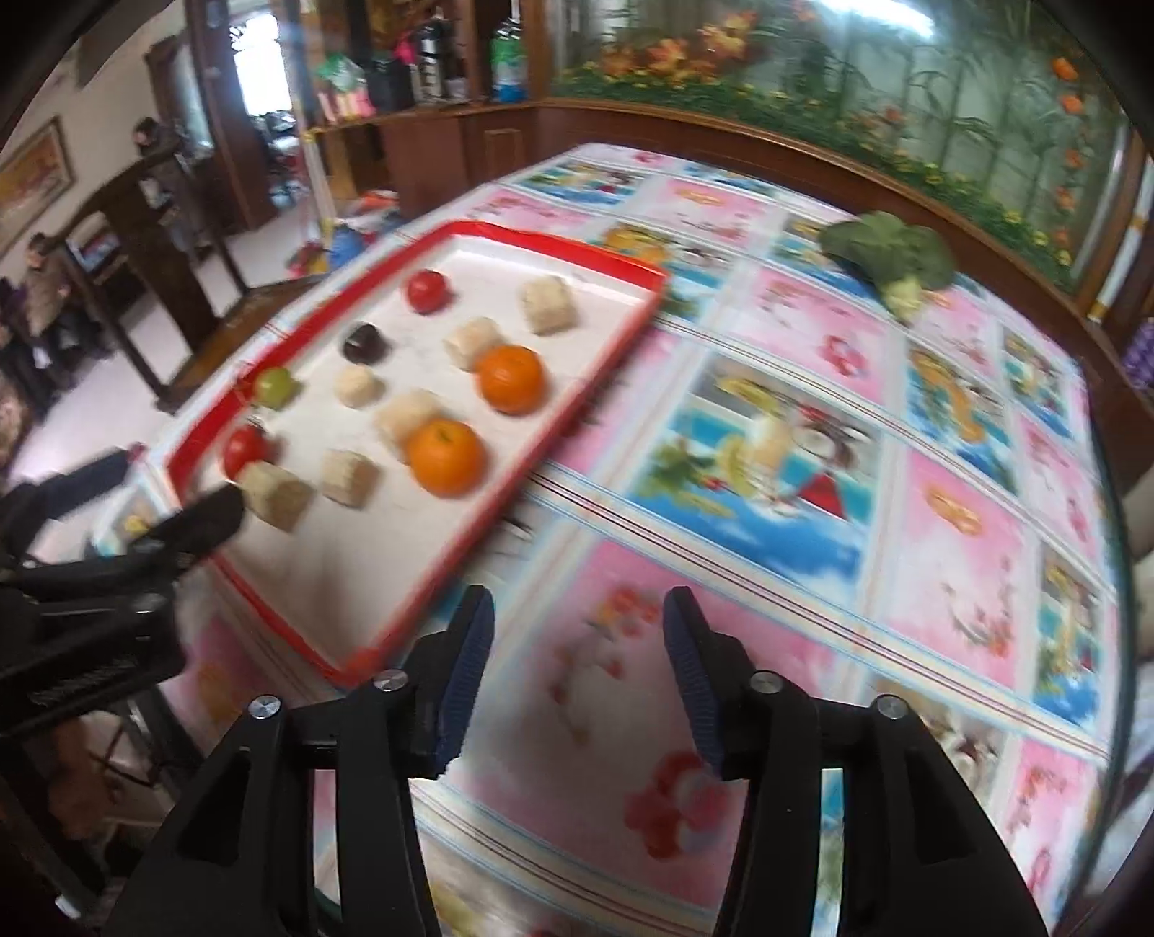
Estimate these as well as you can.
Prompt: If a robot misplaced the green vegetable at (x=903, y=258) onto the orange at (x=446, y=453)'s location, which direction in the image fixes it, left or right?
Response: right

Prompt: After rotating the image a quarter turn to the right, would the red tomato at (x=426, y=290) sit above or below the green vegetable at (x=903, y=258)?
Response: above

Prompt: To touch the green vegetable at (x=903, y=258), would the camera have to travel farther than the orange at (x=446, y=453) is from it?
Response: yes

